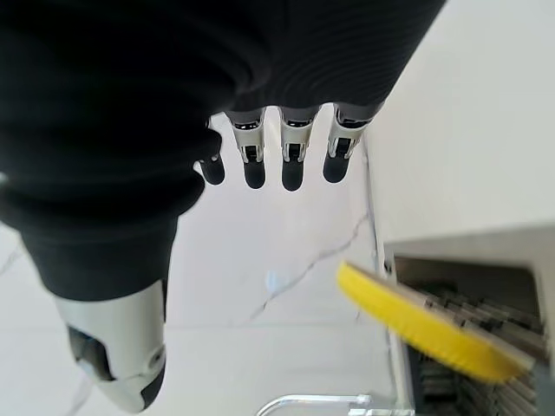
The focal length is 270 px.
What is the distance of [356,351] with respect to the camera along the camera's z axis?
58.6cm

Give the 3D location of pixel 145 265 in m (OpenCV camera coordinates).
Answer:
(-0.027, 0.010, 0.062)

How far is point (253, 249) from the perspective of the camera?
633mm

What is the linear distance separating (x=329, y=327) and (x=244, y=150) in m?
0.532

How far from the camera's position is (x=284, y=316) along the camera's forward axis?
24.12 inches

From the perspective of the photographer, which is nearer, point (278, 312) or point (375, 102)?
point (375, 102)

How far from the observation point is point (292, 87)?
3.11 inches

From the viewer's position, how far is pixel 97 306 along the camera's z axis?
0.062 metres

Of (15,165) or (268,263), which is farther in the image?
(268,263)

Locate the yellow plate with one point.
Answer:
(429,329)

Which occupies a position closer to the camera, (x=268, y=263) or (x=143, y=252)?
(x=143, y=252)

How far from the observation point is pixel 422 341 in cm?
11.1

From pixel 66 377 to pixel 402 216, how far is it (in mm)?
836

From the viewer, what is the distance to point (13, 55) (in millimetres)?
37

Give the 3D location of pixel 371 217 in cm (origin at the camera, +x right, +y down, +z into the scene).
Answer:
(22.8, -0.9, 58.8)

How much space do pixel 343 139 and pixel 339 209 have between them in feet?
1.526

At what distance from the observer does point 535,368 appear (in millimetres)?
110

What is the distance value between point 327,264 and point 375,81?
55.2 centimetres
